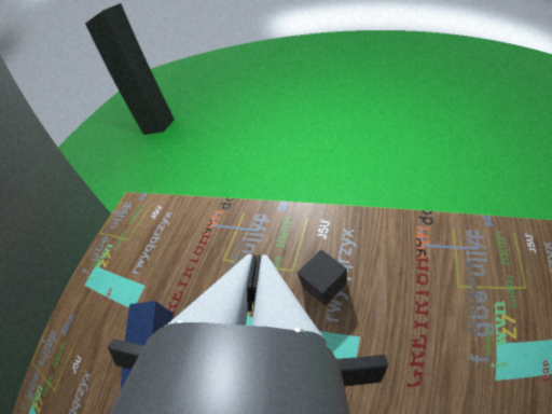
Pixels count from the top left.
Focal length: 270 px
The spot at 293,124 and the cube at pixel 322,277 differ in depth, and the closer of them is the cube at pixel 322,277.
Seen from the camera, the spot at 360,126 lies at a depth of 1.7 m.
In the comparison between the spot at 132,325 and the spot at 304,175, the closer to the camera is the spot at 132,325.
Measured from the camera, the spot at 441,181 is 1.3 m away.
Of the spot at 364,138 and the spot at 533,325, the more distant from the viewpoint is the spot at 364,138.
